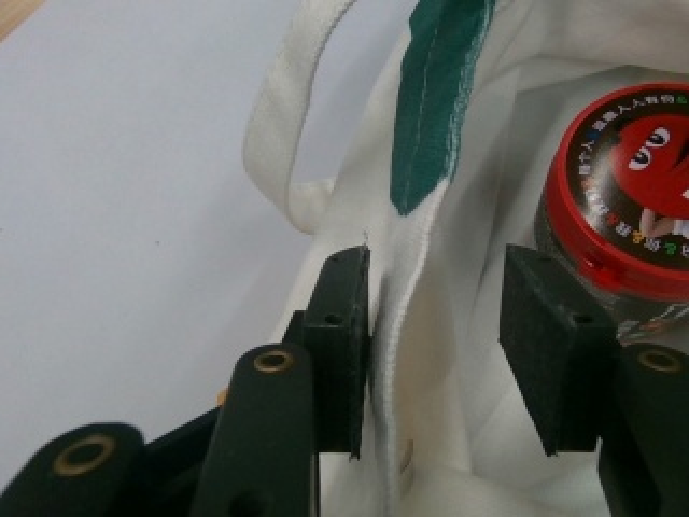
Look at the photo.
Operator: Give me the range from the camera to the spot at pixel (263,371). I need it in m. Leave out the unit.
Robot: 0.068
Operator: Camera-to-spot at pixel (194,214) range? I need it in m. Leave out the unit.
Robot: 0.240
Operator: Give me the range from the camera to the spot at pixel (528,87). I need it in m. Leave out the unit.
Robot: 0.219
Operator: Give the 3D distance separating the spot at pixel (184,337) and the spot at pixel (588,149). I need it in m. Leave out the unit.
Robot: 0.178
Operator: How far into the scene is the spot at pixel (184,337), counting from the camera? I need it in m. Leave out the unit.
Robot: 0.214
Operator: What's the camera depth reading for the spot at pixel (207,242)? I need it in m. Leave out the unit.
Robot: 0.232
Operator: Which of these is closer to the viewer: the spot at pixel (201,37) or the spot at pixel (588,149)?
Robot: spot at pixel (588,149)
